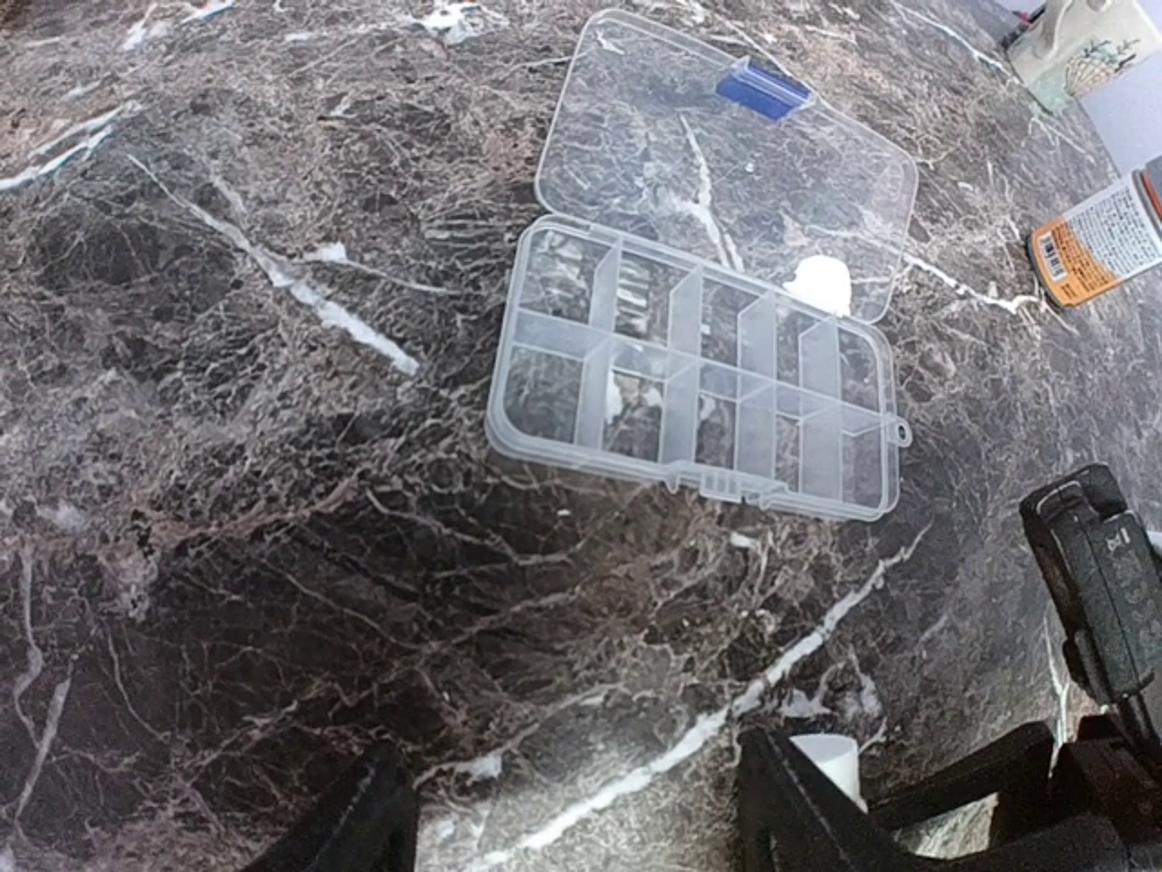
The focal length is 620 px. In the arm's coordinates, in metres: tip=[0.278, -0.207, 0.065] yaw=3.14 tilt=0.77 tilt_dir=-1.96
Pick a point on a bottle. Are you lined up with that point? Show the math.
Bottle: at (1092, 249)
Going straight down, the gripper lands at: (504, 719)
Offset right in the image ≈ 0.303 m
Offset up in the image ≈ 0.186 m
Image right, in the arm's axes = (cos(yaw), sin(yaw)) = (cos(3.14), sin(3.14)) = (-1.000, 0.002)
Image up, in the arm's axes = (-sin(yaw), cos(yaw)) = (-0.002, -1.000)
Move = offset right × image right + offset up × image up = 0.303 × (-1.000, 0.002) + 0.186 × (-0.002, -1.000) = (-0.303, -0.185) m
New position = tip + move = (0.278, -0.207) + (-0.303, -0.185) = (-0.025, -0.392) m
Distance to move = √((-0.303)² + (-0.185)²) = 0.355 m
Lined up (within 0.02 m)? 0.355 ≥ 0.02, so no
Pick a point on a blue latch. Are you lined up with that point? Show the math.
Blue latch: at (752, 86)
Going straight down, the gripper lands at: (504, 719)
Offset right in the image ≈ 0.067 m
Offset up in the image ≈ 0.180 m
Image right, in the arm's axes = (cos(yaw), sin(yaw)) = (cos(3.14), sin(3.14)) = (-1.000, 0.002)
Image up, in the arm's axes = (-sin(yaw), cos(yaw)) = (-0.002, -1.000)
Move = offset right × image right + offset up × image up = 0.067 × (-1.000, 0.002) + 0.180 × (-0.002, -1.000) = (-0.067, -0.180) m
New position = tip + move = (0.278, -0.207) + (-0.067, -0.180) = (0.211, -0.387) m
Distance to move = √((-0.067)² + (-0.180)²) = 0.192 m
Lined up (within 0.02 m)? 0.192 ≥ 0.02, so no
